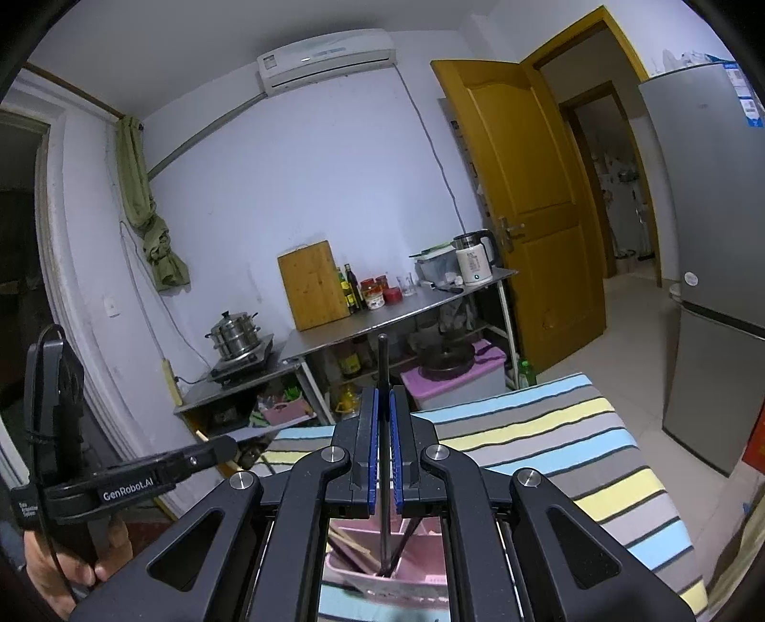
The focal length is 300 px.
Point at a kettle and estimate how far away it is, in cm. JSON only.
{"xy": [474, 262], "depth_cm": 129.5}
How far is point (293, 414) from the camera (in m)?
1.289
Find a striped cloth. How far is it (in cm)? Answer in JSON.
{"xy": [562, 428], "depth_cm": 39.7}
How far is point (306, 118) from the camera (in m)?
1.415
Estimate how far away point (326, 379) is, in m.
1.593
